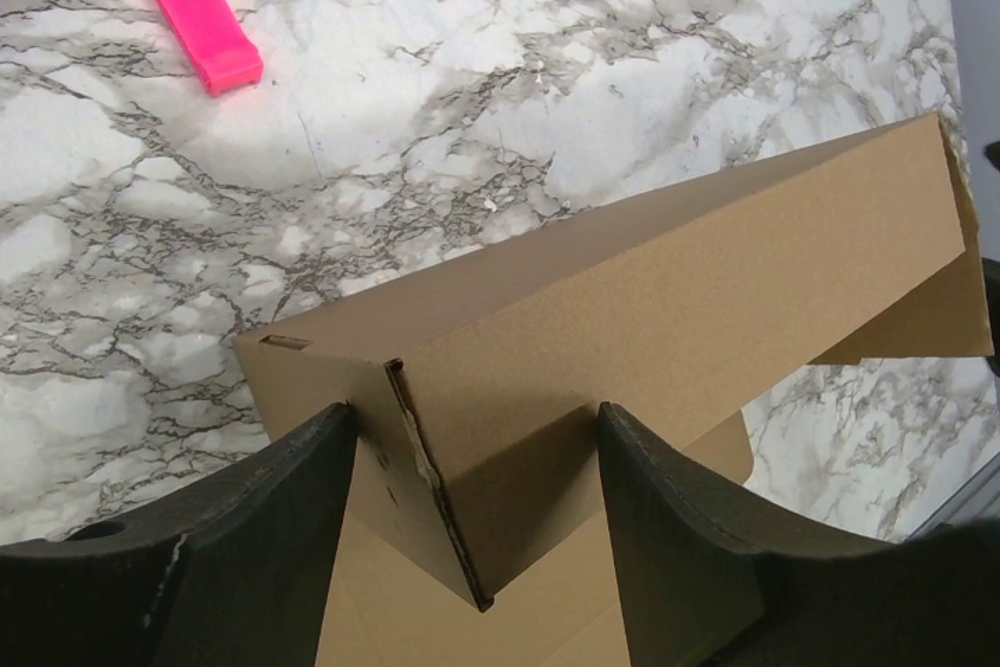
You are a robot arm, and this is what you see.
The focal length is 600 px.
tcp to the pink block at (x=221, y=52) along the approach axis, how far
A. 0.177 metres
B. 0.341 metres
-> A
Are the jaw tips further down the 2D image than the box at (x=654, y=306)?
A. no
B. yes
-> B
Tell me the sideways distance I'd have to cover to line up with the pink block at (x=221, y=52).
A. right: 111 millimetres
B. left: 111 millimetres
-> B
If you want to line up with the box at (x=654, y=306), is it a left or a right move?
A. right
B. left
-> A
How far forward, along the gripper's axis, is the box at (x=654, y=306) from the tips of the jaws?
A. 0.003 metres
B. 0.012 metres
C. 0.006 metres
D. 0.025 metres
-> D
